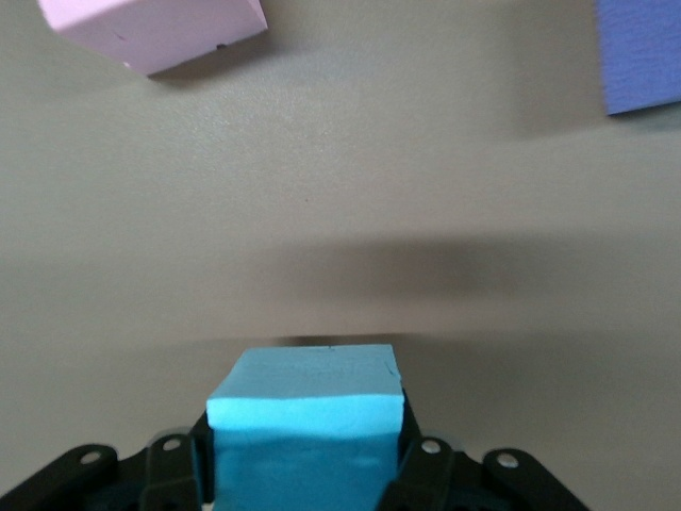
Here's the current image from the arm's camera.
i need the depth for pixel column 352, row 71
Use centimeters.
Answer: 20.2 centimeters.
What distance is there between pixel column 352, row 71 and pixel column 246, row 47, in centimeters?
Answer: About 5.4 centimeters apart.
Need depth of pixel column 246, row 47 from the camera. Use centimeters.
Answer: Maybe 20.3 centimeters.
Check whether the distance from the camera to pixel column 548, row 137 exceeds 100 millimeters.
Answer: Yes
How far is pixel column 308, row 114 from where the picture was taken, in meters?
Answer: 0.206 meters from the camera.
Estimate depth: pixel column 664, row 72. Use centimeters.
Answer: The camera is 15.7 centimeters from pixel column 664, row 72.
